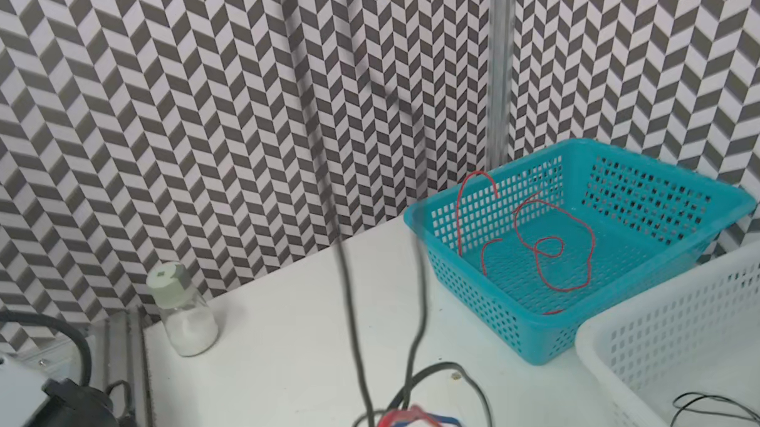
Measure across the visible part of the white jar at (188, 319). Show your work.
Real size: about 12.9 cm
Edges: (165, 262), (201, 352)
Apparent size = sqrt((201 - 165)^2 + (352 - 262)^2) = 97 px
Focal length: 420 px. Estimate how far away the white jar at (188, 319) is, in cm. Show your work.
Distance = focal length * real size / apparent size = 420 * 12.9 / 97 = 55.9 cm
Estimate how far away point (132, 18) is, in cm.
52.5
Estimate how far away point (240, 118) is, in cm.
63.2
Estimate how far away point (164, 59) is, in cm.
55.9
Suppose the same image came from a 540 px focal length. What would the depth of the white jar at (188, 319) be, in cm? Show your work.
Distance = focal length * real size / apparent size = 540 * 12.9 / 97 = 71.8 cm
